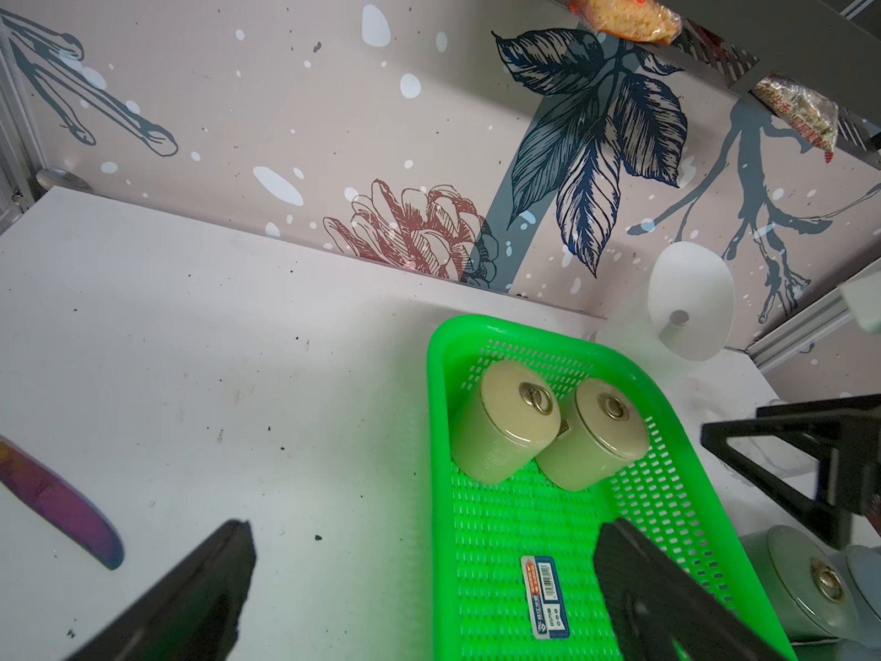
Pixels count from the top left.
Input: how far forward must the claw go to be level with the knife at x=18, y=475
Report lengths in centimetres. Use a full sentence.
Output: Along the gripper's pointing direction, the knife at x=18, y=475 lies ahead of the fingertips by 11.8 cm.
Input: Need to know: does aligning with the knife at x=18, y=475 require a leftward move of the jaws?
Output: yes
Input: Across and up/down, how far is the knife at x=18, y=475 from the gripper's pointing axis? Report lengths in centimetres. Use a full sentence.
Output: Aligning the claw with the knife at x=18, y=475 in the gripper's frame takes 27.7 cm to the left and 11.1 cm down.
